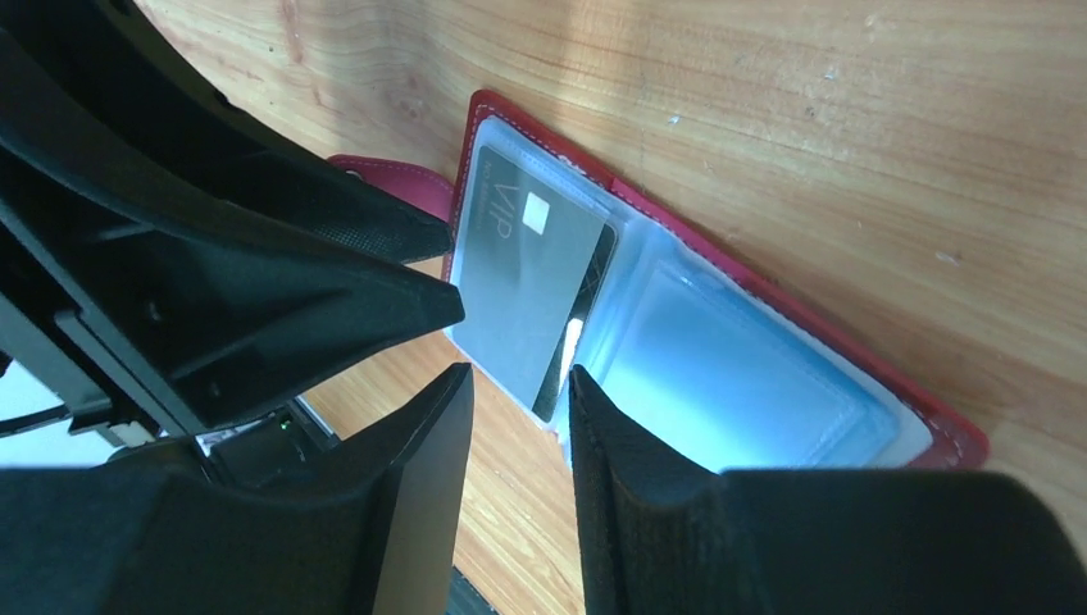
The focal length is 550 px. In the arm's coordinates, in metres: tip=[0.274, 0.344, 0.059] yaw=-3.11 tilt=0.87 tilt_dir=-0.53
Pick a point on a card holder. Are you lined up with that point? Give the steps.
Card holder: at (597, 287)
Spot straight below the gripper: (585, 340)
Error right in the picture ≈ 0.004 m
Error up in the picture ≈ 0.019 m
Picture right, in the arm's axes = (cos(yaw), sin(yaw)) = (cos(-3.11), sin(-3.11)) = (-1.000, -0.032)
Picture up, in the arm's axes = (-sin(yaw), cos(yaw)) = (0.032, -1.000)
Move = error right * picture right + error up * picture up = 0.004 * (-1.000, -0.032) + 0.019 * (0.032, -1.000) = (-0.003, -0.019) m
Goal = tip + move = (0.274, 0.344) + (-0.003, -0.019) = (0.271, 0.325) m
Distance to move = sqrt((-0.003)^2 + (-0.019)^2) = 0.019 m
Lined up (within 0.02 m)? 0.019 < 0.02, so yes
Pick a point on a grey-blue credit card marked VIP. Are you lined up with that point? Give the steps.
Grey-blue credit card marked VIP: at (530, 240)
Spot straight below the gripper: (585, 340)
Error right in the picture ≈ -0.023 m
Error up in the picture ≈ 0.027 m
Picture right, in the arm's axes = (cos(yaw), sin(yaw)) = (cos(-3.11), sin(-3.11)) = (-1.000, -0.032)
Picture up, in the arm's axes = (-sin(yaw), cos(yaw)) = (0.032, -1.000)
Move = error right * picture right + error up * picture up = -0.023 * (-1.000, -0.032) + 0.027 * (0.032, -1.000) = (0.024, -0.026) m
Goal = tip + move = (0.274, 0.344) + (0.024, -0.026) = (0.298, 0.318) m
Distance to move = sqrt(0.024^2 + (-0.026)^2) = 0.035 m
Lined up (within 0.02 m)? 0.035 >= 0.02, so no
